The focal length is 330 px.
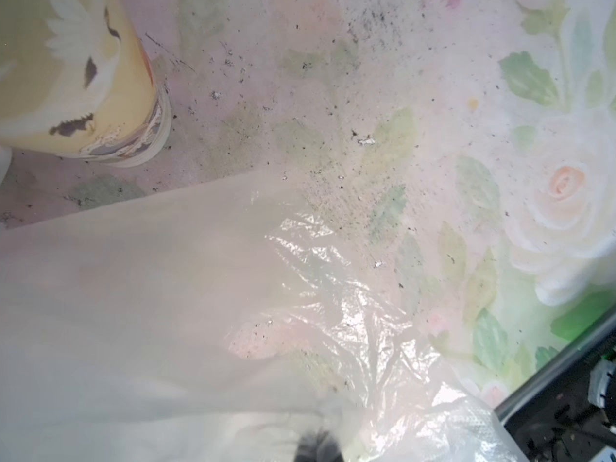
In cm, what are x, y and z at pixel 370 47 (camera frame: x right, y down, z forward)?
(4.1, -11.1, 22.0)

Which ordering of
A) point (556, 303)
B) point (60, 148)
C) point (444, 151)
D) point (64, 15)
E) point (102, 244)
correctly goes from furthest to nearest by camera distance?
point (556, 303) > point (444, 151) > point (102, 244) > point (60, 148) > point (64, 15)

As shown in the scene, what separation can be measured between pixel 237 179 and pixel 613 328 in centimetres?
32.4

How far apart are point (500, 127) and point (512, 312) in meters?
0.13

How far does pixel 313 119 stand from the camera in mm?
217

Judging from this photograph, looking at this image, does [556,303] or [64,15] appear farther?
[556,303]

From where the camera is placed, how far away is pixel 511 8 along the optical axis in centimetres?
23.3

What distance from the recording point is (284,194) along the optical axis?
217 millimetres

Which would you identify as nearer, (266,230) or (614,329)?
(266,230)

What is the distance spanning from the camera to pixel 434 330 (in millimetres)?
240

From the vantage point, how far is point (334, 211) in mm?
223

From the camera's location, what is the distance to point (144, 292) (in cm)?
21.0

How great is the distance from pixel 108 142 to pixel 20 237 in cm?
12.1

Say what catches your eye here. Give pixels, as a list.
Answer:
- cream-yellow cup (39,68)

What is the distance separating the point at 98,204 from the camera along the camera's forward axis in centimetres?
20.1

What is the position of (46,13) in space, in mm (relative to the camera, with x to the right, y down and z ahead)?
(-54, -42, 72)

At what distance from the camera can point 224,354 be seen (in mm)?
219

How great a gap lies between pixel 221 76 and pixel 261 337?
15.8 centimetres
